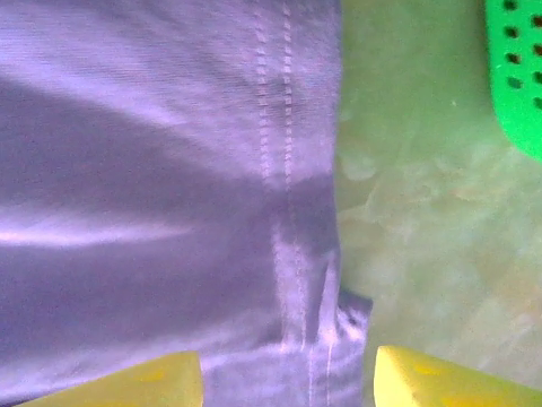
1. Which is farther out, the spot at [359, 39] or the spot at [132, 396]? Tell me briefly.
Probably the spot at [359, 39].
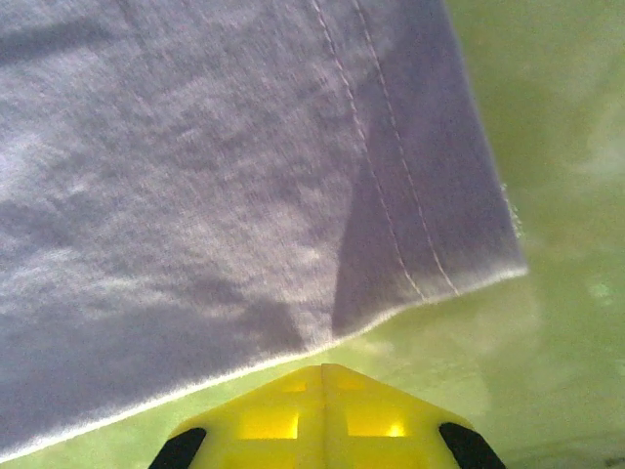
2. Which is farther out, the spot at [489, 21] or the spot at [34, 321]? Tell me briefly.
Probably the spot at [34, 321].
